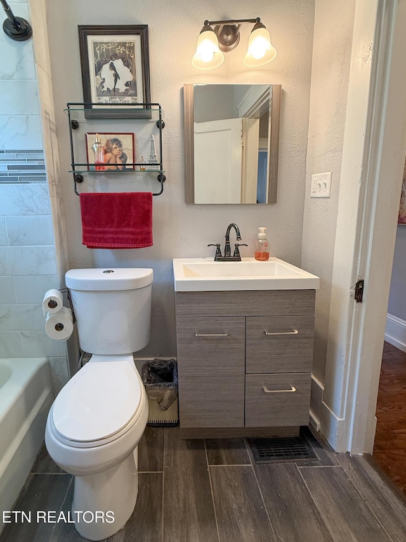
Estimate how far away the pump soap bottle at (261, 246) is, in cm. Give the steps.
Opposite edges: (262, 227), (261, 261)
Physical span ≈ 19.5 cm
Span in the image = √((262 − 261)² + (261 − 227)²) = 34 px
Focal length ≈ 300 px
Distance from the camera = focal length × physical span ÷ span in the image = 300 × 19.5 ÷ 34 = 172.1 cm
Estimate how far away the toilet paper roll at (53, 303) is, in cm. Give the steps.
Opposite edges: (52, 289), (52, 313)
Physical span ≈ 11.8 cm
Span in the image = 313 − 289 = 24 px
Distance from the camera = focal length × physical span ÷ span in the image = 300 × 11.8 ÷ 24 = 147.5 cm
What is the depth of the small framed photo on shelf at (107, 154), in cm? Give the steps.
Opposite edges: (86, 152), (134, 152)
Physical span ≈ 26.0 cm
Span in the image = 134 − 86 = 48 px
Distance from the camera = focal length × physical span ÷ span in the image = 300 × 26.0 ÷ 48 = 162.5 cm
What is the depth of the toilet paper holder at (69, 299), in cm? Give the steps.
Opposite edges: (61, 288), (75, 321)
Physical span ≈ 19.1 cm
Span in the image = √((75 − 61)² + (321 − 288)²) = 36 px
Distance from the camera = focal length × physical span ÷ span in the image = 300 × 19.1 ÷ 36 = 159.2 cm
